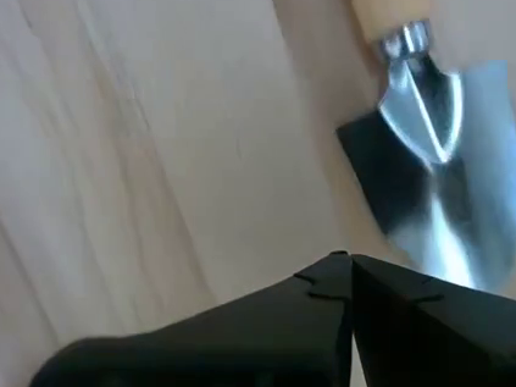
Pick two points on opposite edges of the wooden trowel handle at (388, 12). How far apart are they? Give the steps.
Actual size ≈ 2.0 cm
Endpoints: (355, 12), (430, 12)
Size in the image = 430 − 355 = 75 px
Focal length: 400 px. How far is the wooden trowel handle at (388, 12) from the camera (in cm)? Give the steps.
Depth = focal length × actual size ÷ size in the image = 400 × 2.0 ÷ 75 = 10.7 cm
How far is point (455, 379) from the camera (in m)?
0.049
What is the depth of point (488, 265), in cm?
12.0
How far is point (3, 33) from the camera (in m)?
0.111
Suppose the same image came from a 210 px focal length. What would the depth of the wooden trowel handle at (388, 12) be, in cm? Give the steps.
Depth = focal length × actual size ÷ size in the image = 210 × 2.0 ÷ 75 = 5.6 cm
